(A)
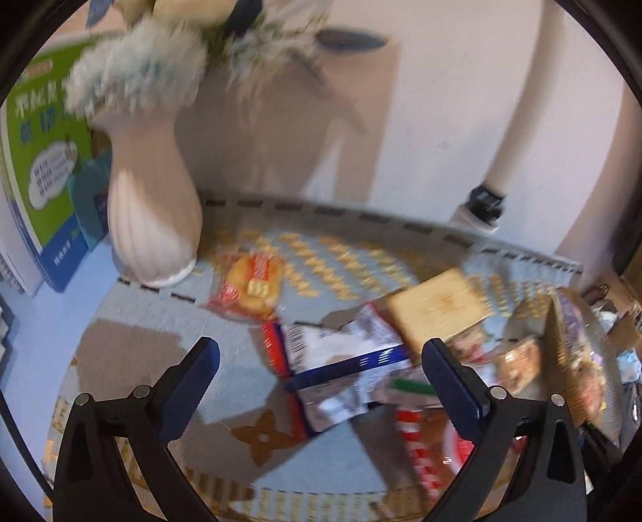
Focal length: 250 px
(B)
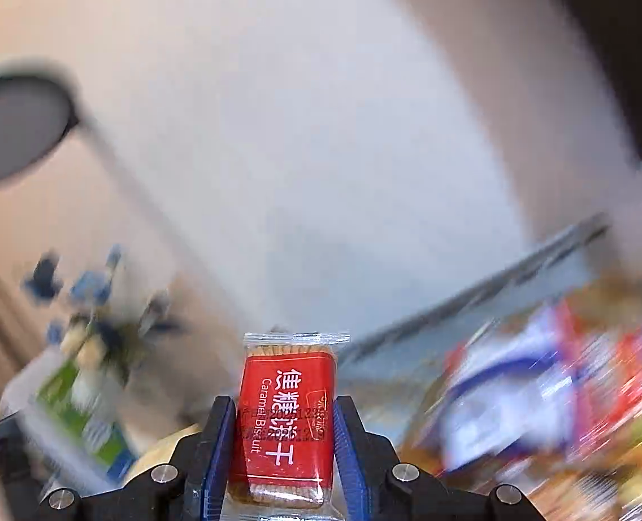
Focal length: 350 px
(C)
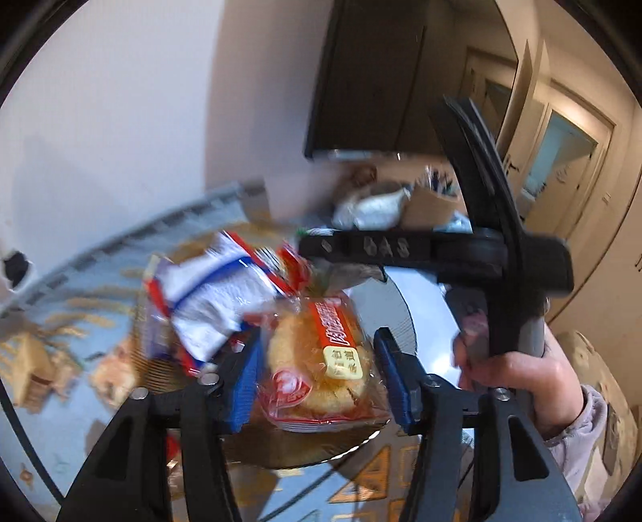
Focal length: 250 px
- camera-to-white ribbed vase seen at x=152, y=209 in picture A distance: 158mm
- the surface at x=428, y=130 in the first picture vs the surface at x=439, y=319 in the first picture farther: the surface at x=428, y=130 in the first picture
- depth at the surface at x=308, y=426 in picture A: 147mm
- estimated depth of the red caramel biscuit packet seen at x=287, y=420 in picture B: 111mm
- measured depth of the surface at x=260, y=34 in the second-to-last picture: 290mm
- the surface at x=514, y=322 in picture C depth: 94mm
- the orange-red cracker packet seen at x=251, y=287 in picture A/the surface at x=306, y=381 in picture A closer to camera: the surface at x=306, y=381 in picture A
